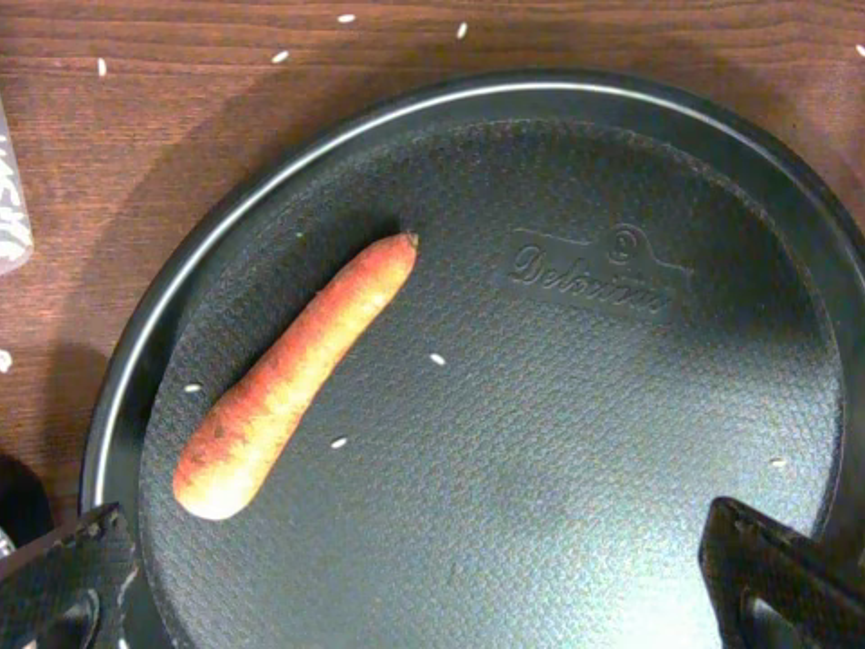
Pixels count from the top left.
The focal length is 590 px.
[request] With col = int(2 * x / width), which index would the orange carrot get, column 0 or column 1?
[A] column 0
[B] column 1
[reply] A
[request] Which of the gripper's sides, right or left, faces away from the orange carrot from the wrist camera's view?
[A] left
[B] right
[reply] B
